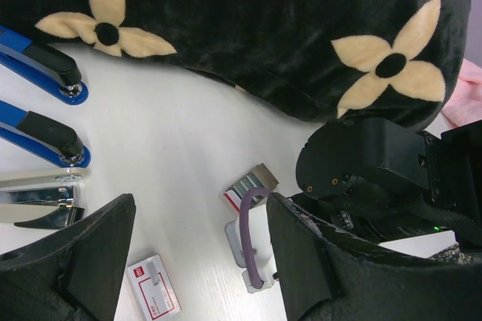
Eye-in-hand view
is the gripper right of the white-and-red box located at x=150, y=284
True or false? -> true
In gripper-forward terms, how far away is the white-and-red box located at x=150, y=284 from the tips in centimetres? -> ~1.8 centimeters
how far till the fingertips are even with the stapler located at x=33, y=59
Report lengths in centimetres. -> ~22.3 centimeters
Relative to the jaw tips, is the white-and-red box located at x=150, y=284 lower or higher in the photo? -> lower
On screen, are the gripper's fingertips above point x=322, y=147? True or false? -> false
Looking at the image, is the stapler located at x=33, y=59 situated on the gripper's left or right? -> left
